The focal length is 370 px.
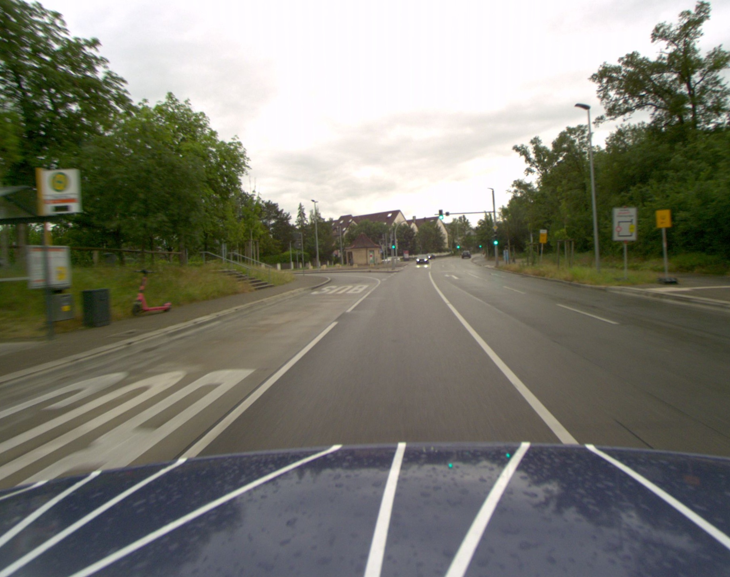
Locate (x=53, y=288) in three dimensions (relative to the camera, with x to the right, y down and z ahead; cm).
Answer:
(-664, -5, 873)

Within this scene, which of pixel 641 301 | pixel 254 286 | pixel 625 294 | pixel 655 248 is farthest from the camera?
pixel 655 248

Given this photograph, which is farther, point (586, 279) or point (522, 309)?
point (586, 279)

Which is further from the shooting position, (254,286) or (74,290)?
(254,286)

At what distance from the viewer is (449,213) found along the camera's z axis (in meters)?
36.9

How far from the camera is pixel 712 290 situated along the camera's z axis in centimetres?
1028

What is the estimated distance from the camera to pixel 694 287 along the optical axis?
37.2 feet

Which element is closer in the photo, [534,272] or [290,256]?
[534,272]

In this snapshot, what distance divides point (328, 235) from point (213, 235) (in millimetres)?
43502

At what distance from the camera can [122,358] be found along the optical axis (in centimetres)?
679

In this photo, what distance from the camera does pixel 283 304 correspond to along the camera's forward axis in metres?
14.5

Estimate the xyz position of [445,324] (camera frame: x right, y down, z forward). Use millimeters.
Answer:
(1967, 836, 8611)

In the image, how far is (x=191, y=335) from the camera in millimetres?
8712

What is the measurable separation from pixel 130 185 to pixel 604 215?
30664mm

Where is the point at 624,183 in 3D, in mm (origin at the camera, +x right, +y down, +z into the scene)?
(22313, -8909, 28410)

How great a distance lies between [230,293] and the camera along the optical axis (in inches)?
622

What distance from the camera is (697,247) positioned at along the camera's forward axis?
57.6ft

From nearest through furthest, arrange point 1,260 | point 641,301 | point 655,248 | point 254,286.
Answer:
1. point 1,260
2. point 641,301
3. point 254,286
4. point 655,248

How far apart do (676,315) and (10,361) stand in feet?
44.6

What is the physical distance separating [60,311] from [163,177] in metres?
6.06

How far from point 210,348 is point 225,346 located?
27 centimetres

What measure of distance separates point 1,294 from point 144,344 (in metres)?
4.79

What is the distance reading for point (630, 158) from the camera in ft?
86.9
